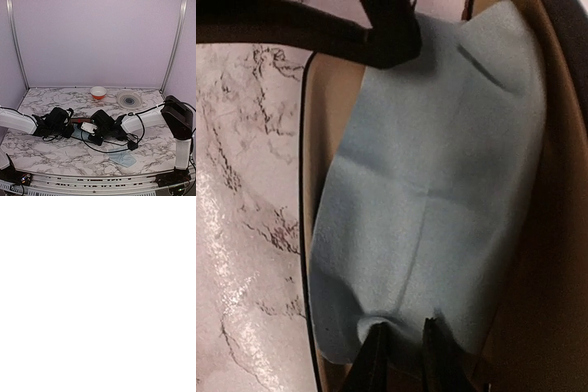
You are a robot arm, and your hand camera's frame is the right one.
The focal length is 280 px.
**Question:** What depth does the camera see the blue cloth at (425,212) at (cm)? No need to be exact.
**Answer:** 10 cm

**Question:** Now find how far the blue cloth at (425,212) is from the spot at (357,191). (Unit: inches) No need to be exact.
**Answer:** 1 in

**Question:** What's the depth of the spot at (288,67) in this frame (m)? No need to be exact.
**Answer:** 0.11 m

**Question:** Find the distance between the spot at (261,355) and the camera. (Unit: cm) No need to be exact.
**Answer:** 9 cm

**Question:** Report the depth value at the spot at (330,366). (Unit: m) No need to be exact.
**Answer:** 0.09 m

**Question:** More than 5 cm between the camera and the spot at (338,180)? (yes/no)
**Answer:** Yes

